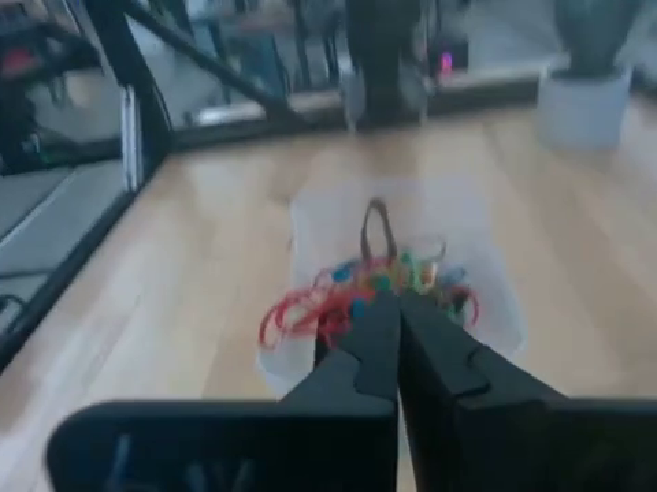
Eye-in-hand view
> Estimate the distance between the camera and point column 605, row 114. Report lengths in mm. No need to be exact.
I'd estimate 495 mm.
> camera to point column 104, row 216 distance pls
Report lengths in mm. No need to be exact.
The camera is 577 mm from point column 104, row 216.
> Point column 523, row 365 closer than 200 mm to the lens? Answer yes or no.
No
> Next, the distance between point column 181, row 260 and point column 523, row 365. Report lengths in mm. No need to be exact.
Just about 339 mm.
> Find the depth of point column 181, row 260. Report lengths in mm. No need to be exact.
I'd say 468 mm.
